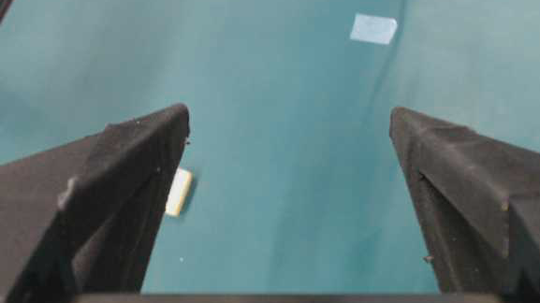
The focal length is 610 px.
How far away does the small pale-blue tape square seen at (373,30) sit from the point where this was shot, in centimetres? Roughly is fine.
approx. 38 cm
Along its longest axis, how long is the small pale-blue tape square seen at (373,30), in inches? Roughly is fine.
approx. 1 in
